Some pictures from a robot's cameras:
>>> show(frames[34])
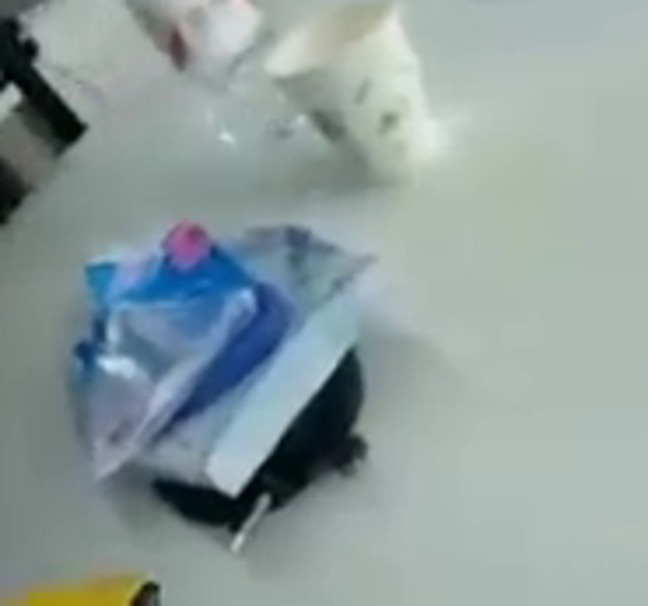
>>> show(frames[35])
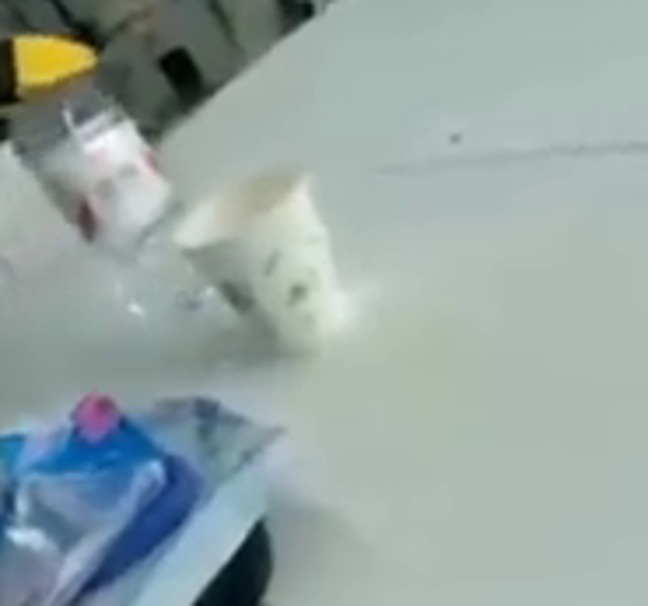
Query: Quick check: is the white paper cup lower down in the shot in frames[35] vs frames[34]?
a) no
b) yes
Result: b) yes
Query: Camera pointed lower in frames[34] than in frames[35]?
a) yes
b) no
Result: a) yes
